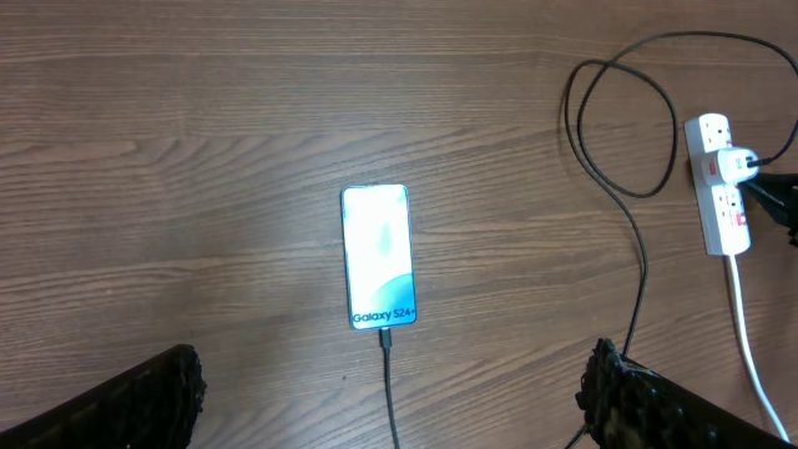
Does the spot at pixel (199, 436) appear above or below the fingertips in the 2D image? below
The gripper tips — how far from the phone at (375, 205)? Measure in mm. 366
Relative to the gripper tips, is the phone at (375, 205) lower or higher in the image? higher
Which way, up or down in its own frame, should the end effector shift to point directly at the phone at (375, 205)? down
